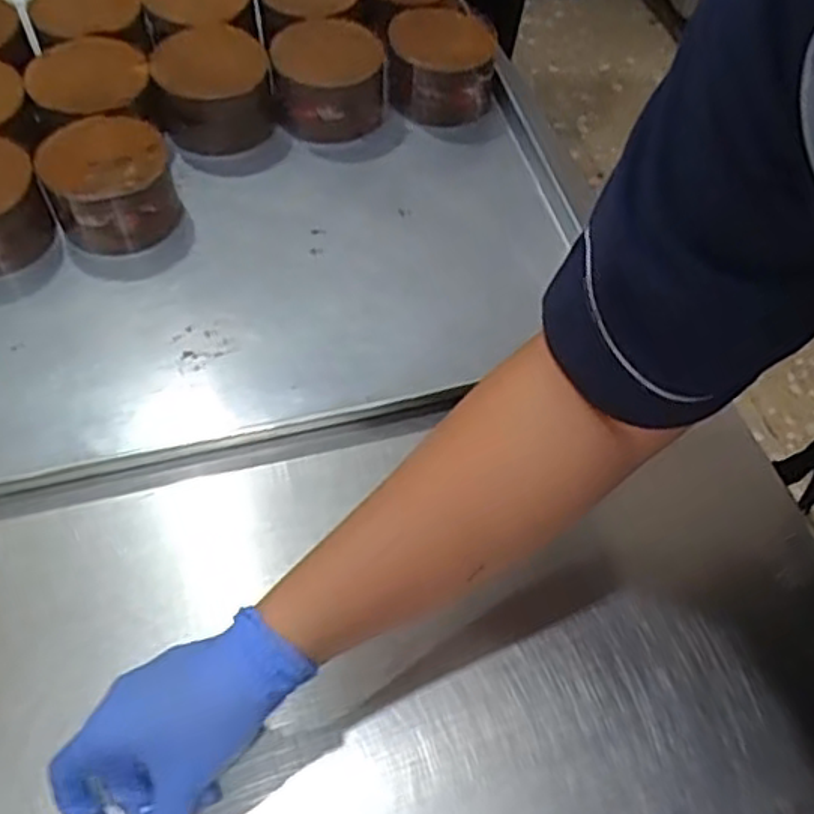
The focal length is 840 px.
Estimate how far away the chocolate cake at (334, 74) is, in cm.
76.1
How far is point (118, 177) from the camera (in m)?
0.64
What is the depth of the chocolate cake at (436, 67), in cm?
78.3
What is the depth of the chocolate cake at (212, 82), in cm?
74.4
